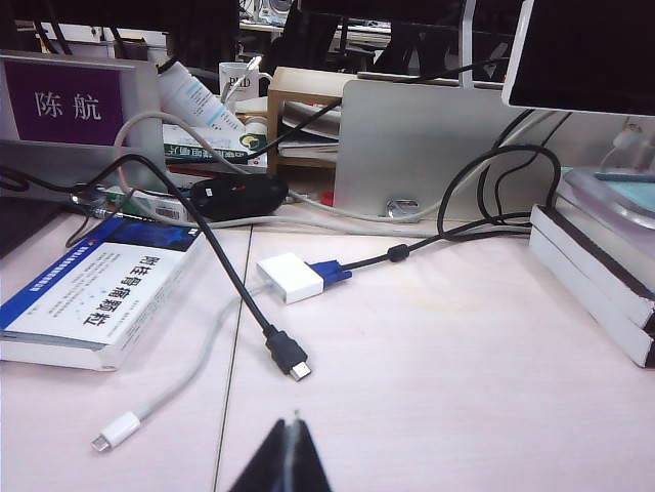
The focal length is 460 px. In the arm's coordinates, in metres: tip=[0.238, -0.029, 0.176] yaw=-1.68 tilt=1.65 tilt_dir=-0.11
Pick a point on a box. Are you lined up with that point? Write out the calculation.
Box: pixel (97, 297)
Spot straight below the gripper: below the image
Error right in the image ≈ -0.167 m
Error up in the image ≈ 0.236 m
Image right, in the arm's axes = (cos(yaw), sin(yaw)) = (cos(-1.68), sin(-1.68)) = (-0.109, -0.994)
Image up, in the arm's axes = (-sin(yaw), cos(yaw)) = (0.994, -0.109)
Move = error right × image right + error up × image up = -0.167 × (-0.109, -0.994) + 0.236 × (0.994, -0.109) = (0.253, 0.140) m
New position = tip + move = (0.238, -0.029) + (0.253, 0.140) = (0.491, 0.111) m
Distance to move = √(0.253² + 0.140²) = 0.289 m
Lined up (within 0.02 m)? 0.289 ≥ 0.02, so no
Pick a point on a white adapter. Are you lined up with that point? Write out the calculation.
White adapter: pixel (292, 278)
Spot straight below the gripper: below the image
Error right in the image ≈ -0.025 m
Error up in the image ≈ 0.299 m
Image right, in the arm's axes = (cos(yaw), sin(yaw)) = (cos(-1.68), sin(-1.68)) = (-0.109, -0.994)
Image up, in the arm's axes = (-sin(yaw), cos(yaw)) = (0.994, -0.109)
Move = error right × image right + error up × image up = -0.025 × (-0.109, -0.994) + 0.299 × (0.994, -0.109) = (0.300, -0.008) m
New position = tip + move = (0.238, -0.029) + (0.300, -0.008) = (0.538, -0.037) m
Distance to move = √(0.300² + (-0.008)²) = 0.300 m
Lined up (within 0.02 m)? 0.300 ≥ 0.02, so no
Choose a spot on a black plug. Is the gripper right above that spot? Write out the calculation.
Black plug: pixel (289, 359)
Spot straight below the gripper: below the image
Error right in the image ≈ -0.018 m
Error up in the image ≈ 0.198 m
Image right, in the arm's axes = (cos(yaw), sin(yaw)) = (cos(-1.68), sin(-1.68)) = (-0.109, -0.994)
Image up, in the arm's axes = (-sin(yaw), cos(yaw)) = (0.994, -0.109)
Move = error right × image right + error up × image up = -0.018 × (-0.109, -0.994) + 0.198 × (0.994, -0.109) = (0.199, -0.004) m
New position = tip + move = (0.238, -0.029) + (0.199, -0.004) = (0.437, -0.033) m
Distance to move = √(0.199² + (-0.004)²) = 0.199 m
Lined up (within 0.02 m)? 0.199 ≥ 0.02, so no
